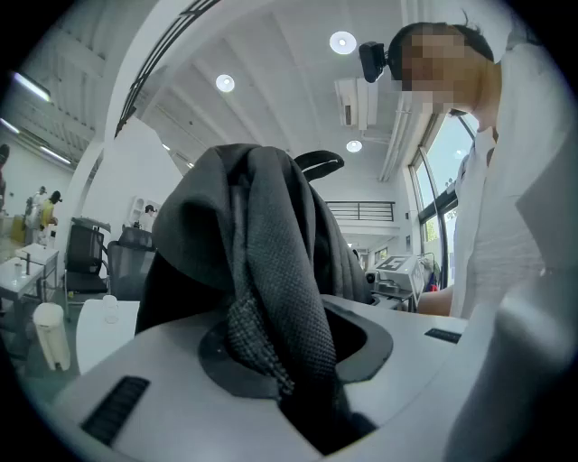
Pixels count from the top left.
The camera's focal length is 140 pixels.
**Question:** From where this photo was taken, how far away is the spot at (330, 107)? [metres]
**Answer:** About 3.43 m from the camera.

**Question:** Measure how far the spot at (368, 143) and the spot at (382, 226) are from each other. [metres]
**Answer:** That's roughly 2.95 m.

**Question:** Camera-to-spot at (340, 217) range? [metres]
**Answer:** The depth is 5.01 m.

**Question:** Find the distance between the spot at (269, 129) and the camera. [metres]
**Answer:** Approximately 4.92 m.

**Question:** Straight-line distance, the spot at (199, 131) to the spot at (330, 107)? [metres]
**Answer:** My estimate is 5.56 m.

**Question:** Is the spot at (410, 225) set back farther from the camera than the spot at (368, 143)?
**Answer:** no

**Question:** is the camera less than 3.4 m away from the spot at (199, 131)
**Answer:** no

